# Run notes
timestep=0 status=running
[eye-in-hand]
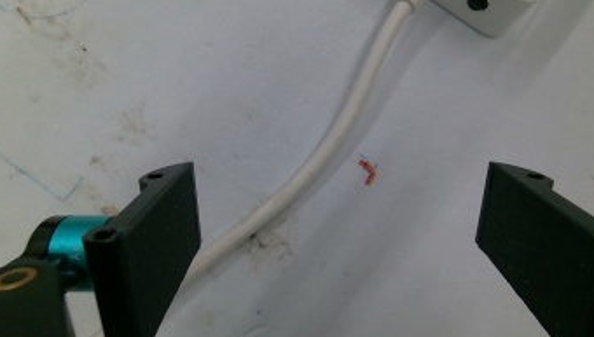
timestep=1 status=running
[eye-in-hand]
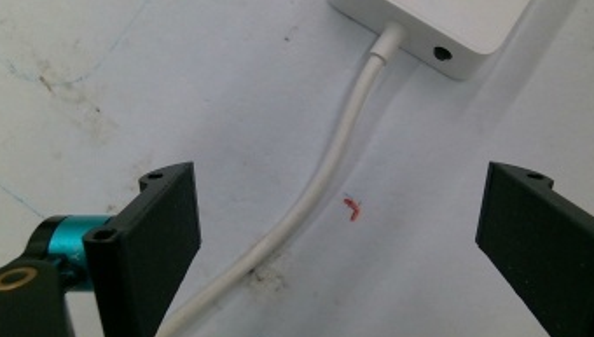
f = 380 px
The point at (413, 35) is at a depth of 0.178 meters.
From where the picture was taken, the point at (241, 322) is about 0.179 meters away.
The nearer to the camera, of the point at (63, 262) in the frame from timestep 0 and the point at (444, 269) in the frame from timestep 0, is the point at (63, 262) in the frame from timestep 0.
